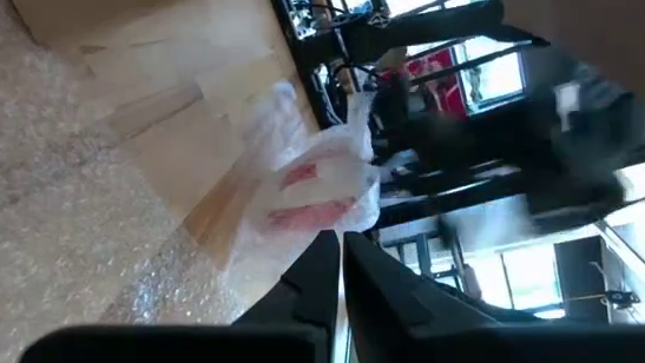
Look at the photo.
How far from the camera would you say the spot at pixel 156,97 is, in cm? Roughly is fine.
27 cm
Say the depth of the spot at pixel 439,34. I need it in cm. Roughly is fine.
61 cm
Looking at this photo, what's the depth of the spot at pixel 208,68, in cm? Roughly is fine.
36 cm
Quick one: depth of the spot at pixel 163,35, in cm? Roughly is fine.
30 cm
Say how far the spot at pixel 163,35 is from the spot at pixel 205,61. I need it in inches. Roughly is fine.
2 in
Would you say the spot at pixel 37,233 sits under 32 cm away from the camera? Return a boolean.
true
